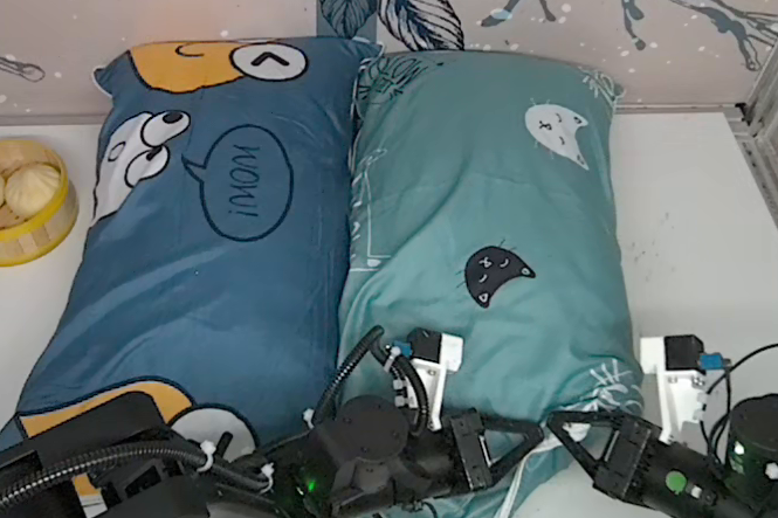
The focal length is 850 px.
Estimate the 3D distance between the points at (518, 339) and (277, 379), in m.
0.240
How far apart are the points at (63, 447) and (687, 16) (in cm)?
100.8
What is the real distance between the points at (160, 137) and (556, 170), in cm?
46.1
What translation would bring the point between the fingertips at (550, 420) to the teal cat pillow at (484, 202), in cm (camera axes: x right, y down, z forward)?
-3.1, -19.5, 13.8
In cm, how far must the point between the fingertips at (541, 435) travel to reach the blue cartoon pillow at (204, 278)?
36.7
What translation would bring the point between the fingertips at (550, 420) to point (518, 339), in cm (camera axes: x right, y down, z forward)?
-1.3, -6.2, 6.4
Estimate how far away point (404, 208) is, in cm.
94.1
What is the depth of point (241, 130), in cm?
101.2
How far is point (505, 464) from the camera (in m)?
0.746
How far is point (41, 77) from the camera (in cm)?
123.3
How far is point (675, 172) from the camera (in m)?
1.181
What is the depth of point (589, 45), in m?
1.206
